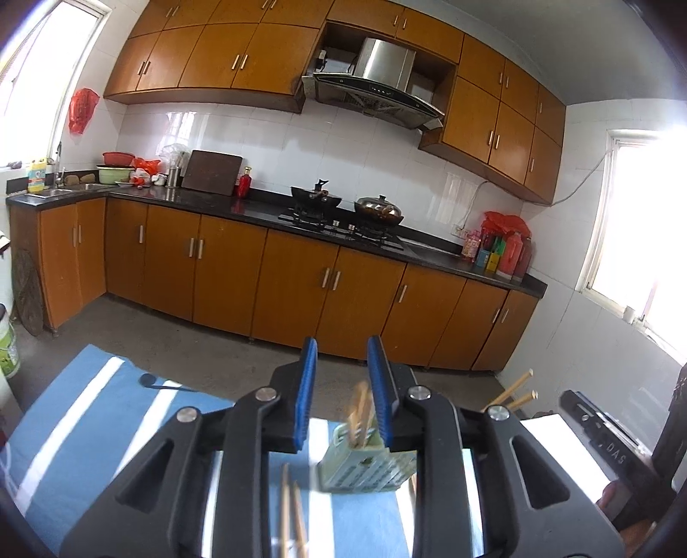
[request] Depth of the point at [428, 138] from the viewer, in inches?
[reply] It's 60.0 inches away.
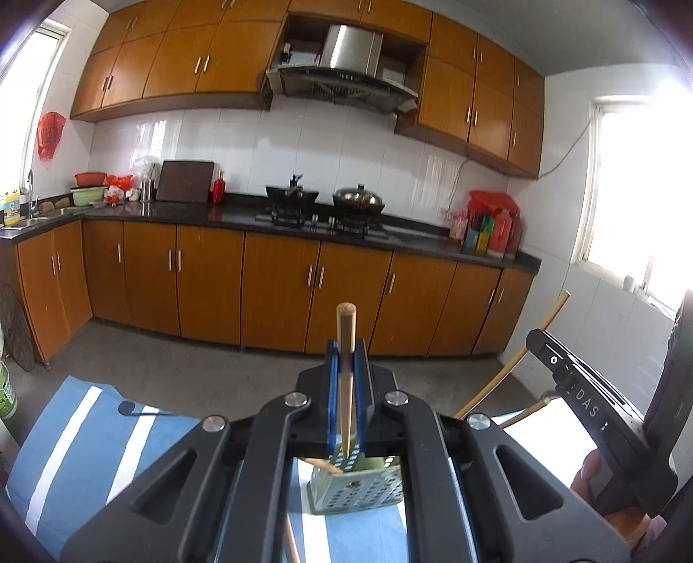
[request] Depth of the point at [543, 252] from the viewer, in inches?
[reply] It's 59.3 inches away.
